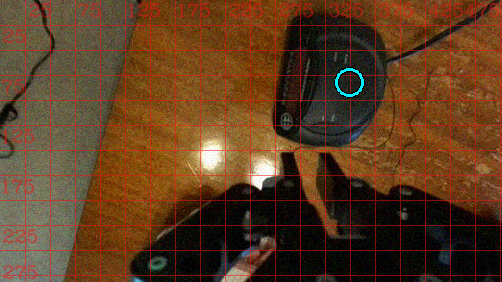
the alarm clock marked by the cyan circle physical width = 4 inches
